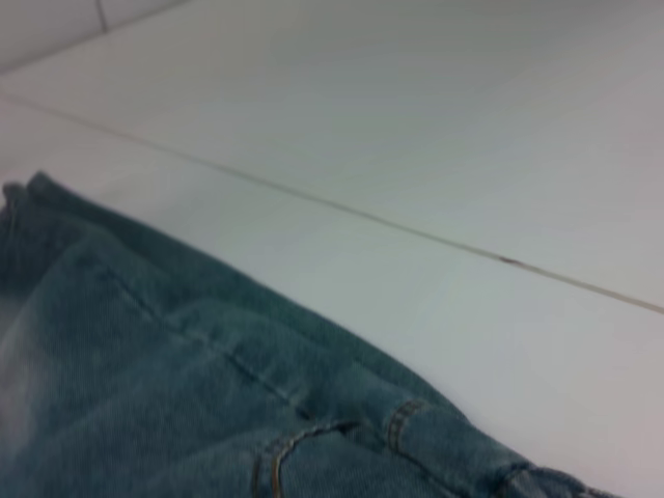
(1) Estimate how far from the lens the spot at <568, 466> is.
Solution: I'd say 11.2 in.
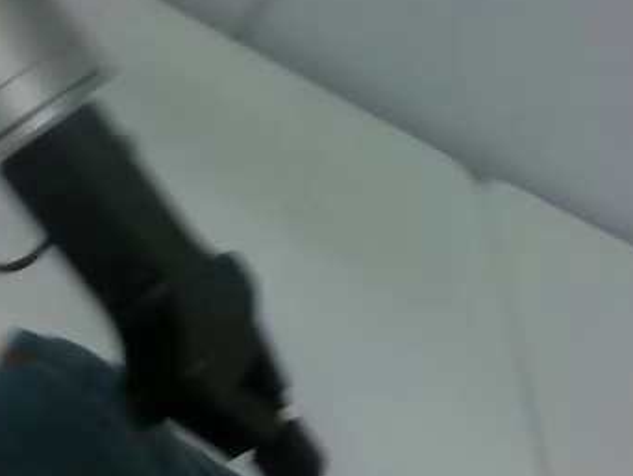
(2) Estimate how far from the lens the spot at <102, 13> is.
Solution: I'd say 26.0 in.
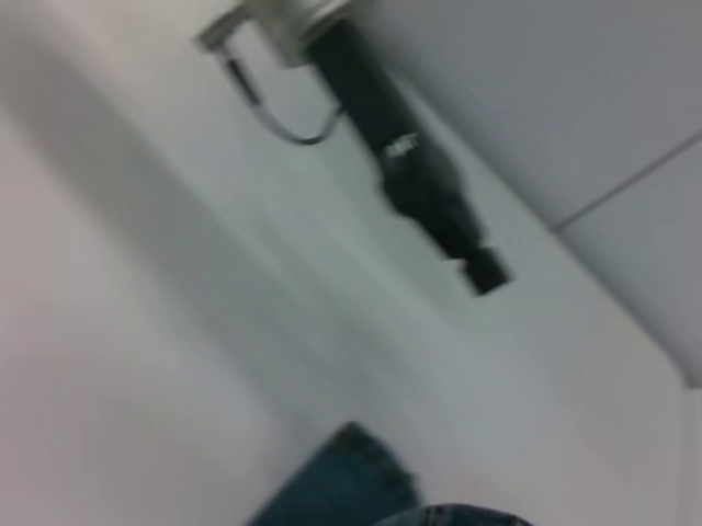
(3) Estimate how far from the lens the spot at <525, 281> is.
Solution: I'd say 21.5 in.
